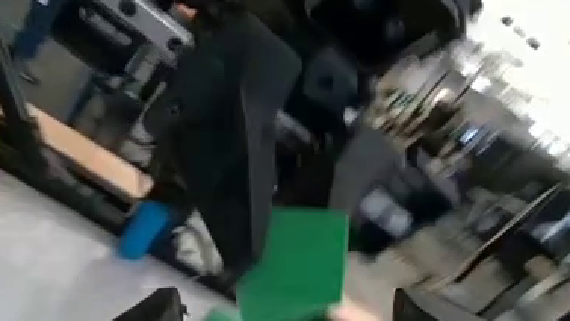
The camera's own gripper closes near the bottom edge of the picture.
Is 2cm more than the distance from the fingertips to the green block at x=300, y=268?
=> nope
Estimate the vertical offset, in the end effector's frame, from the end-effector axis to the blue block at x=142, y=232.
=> 12.4cm down
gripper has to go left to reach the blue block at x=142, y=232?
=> yep
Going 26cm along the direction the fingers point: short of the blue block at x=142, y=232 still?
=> yep
